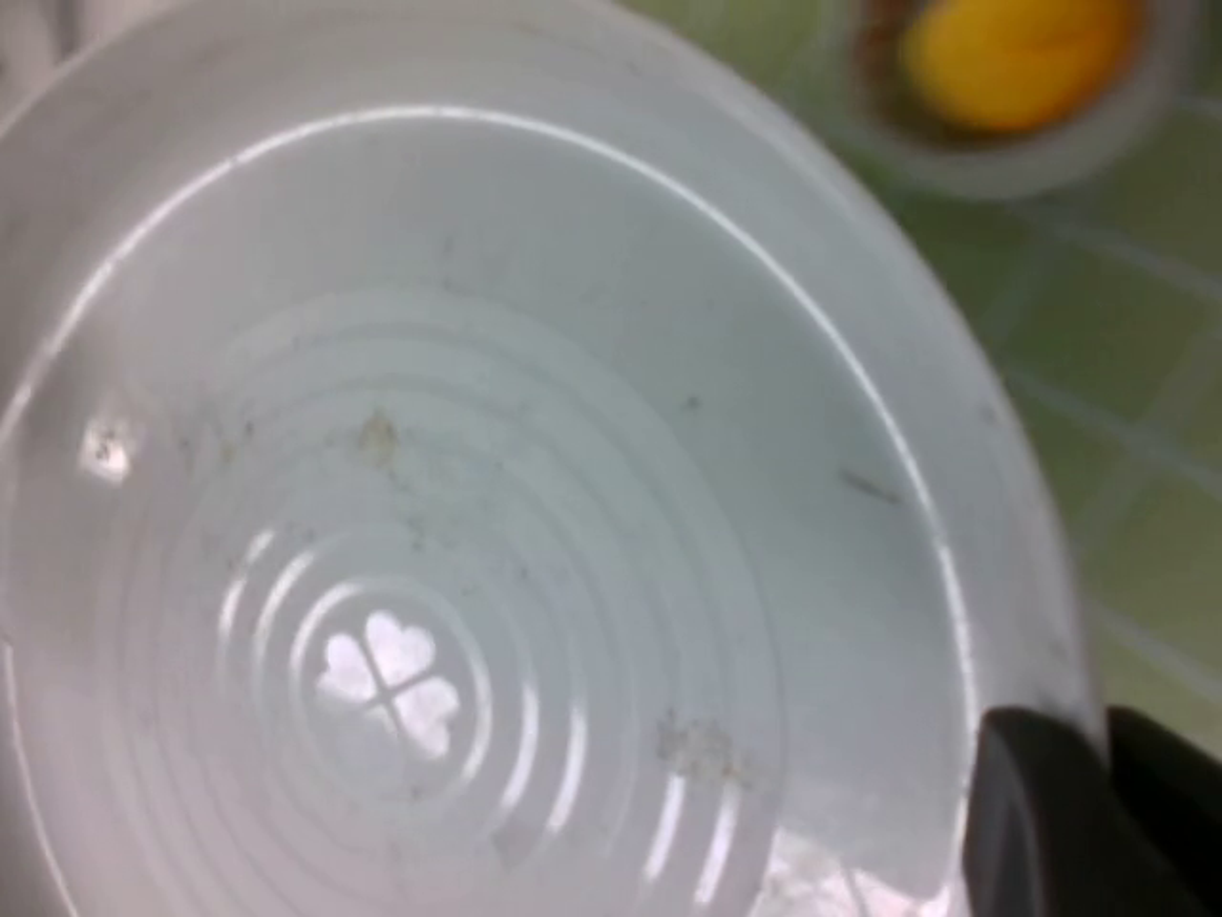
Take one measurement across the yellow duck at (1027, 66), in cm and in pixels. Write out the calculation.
Real size ≈ 5.9 cm
Edges: (904, 66), (1127, 66)
Apparent size = 1127 − 904 = 223 px
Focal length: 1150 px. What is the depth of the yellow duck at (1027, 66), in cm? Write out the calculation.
Depth = focal length × real size ÷ apparent size = 1150 × 5.9 ÷ 223 = 30.4 cm
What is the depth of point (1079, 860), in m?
0.09
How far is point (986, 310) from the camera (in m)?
0.31
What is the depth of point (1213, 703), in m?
0.26
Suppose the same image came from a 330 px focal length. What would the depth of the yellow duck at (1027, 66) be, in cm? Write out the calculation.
Depth = focal length × real size ÷ apparent size = 330 × 5.9 ÷ 223 = 8.7 cm
